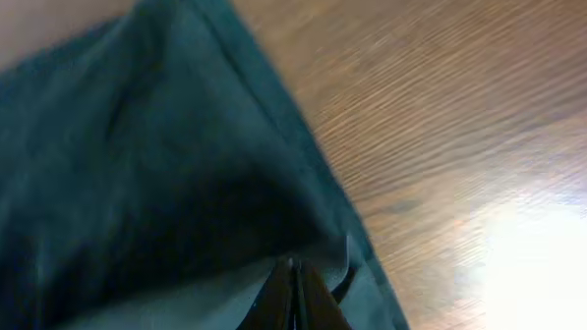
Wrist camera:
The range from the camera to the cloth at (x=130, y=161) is 243 millimetres.
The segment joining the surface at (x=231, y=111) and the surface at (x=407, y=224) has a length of 140 millimetres.
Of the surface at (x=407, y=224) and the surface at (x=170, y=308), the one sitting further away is the surface at (x=170, y=308).
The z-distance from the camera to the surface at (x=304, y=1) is 214 millimetres.
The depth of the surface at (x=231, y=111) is 225 millimetres.
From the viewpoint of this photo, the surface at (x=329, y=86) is 210 millimetres away.
